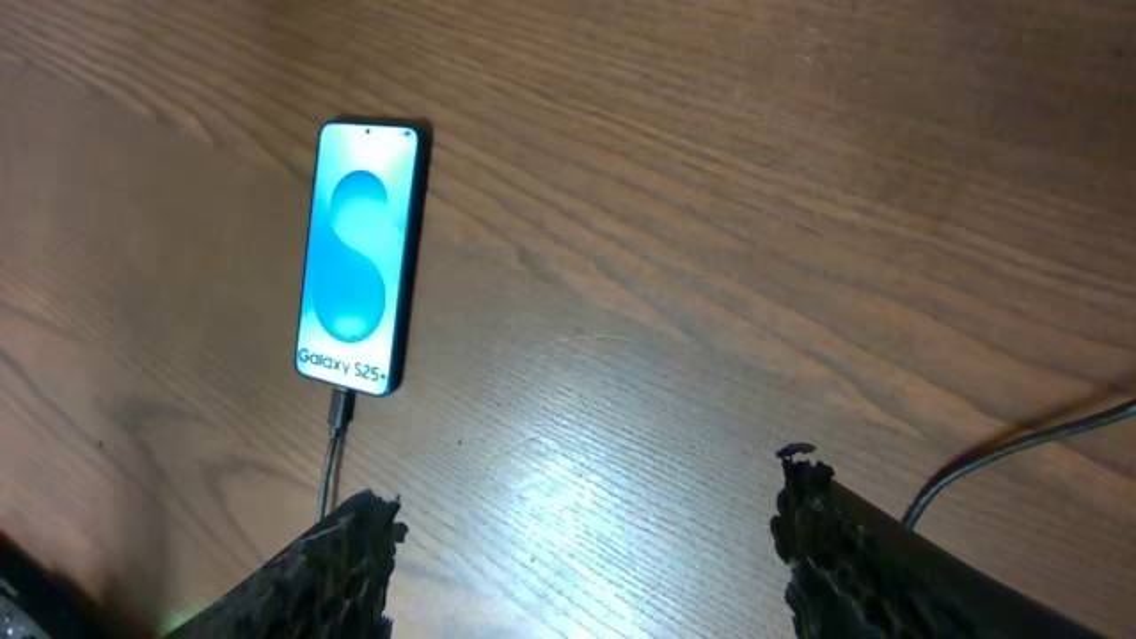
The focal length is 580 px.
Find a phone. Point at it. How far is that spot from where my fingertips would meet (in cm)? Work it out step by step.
Where the fingertips would meet: at (561, 528), depth ≈ 9.5 cm
Phone: at (373, 151), depth ≈ 33.0 cm
Ahead = object depth − fingertip depth = 33.0 − 9.5 = 23.5 cm
Right of the fingertips ≈ -10.8 cm
Down from the fingertips ≈ -13.0 cm
Straight-line distance = √(ahead² + right² + down²) = √(23.5² + (-10.8)² + (-13.0)²) = 28.9 cm
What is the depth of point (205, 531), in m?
0.403
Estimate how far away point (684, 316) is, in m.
0.283
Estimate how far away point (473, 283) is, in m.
0.321
